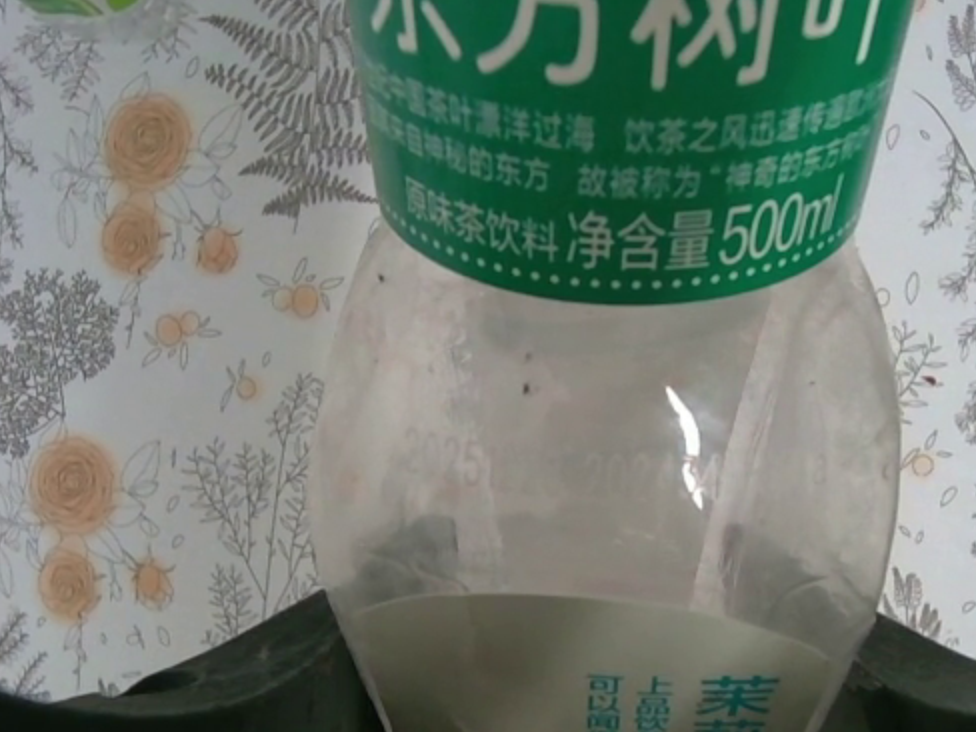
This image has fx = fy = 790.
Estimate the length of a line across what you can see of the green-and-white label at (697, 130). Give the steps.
Physical size ~ 3.6 cm
Edges: (371, 130), (877, 130)
Apparent size = 877 - 371 = 506 px
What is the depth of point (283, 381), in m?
0.315
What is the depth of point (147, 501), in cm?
32.2
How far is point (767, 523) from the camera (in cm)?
6.3
